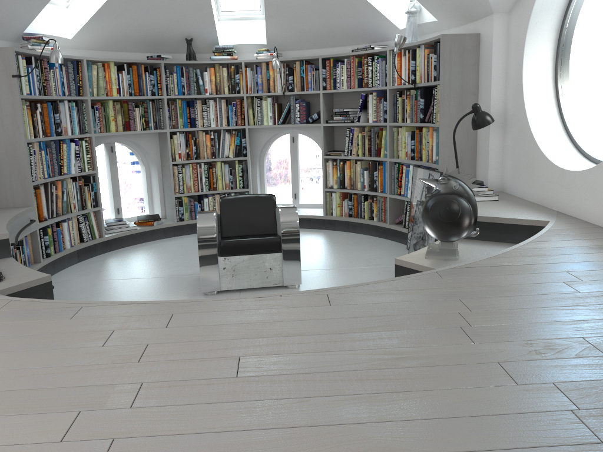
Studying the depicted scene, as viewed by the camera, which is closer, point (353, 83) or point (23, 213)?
point (23, 213)

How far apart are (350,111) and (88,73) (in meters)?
2.84

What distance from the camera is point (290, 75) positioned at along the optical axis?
6.17m

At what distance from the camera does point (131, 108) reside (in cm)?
582

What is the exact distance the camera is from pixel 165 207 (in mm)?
6501

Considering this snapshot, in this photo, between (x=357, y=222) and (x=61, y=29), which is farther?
(x=357, y=222)

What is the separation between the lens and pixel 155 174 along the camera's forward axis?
6.44m

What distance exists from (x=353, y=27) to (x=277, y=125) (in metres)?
1.42

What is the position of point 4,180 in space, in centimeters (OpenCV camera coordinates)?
(-261, -26, 458)

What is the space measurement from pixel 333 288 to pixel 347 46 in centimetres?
453

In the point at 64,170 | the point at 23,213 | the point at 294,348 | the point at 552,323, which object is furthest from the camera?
the point at 64,170

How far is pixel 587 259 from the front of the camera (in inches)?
99.4

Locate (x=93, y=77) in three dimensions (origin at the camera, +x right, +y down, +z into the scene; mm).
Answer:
(-2157, -1383, 5425)

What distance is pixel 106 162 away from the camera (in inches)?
555

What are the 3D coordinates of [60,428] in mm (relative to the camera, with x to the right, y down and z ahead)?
(-603, 547, 1306)

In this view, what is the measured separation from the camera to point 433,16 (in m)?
5.07

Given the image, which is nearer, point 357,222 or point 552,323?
point 552,323

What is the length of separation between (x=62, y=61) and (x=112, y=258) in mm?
2031

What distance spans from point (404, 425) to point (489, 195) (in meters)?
3.17

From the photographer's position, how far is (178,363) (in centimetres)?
162

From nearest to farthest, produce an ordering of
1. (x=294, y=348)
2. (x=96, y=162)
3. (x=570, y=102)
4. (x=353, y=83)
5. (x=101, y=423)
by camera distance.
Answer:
(x=101, y=423)
(x=294, y=348)
(x=96, y=162)
(x=353, y=83)
(x=570, y=102)

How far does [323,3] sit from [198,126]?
204 cm

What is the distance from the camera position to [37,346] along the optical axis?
1778 mm
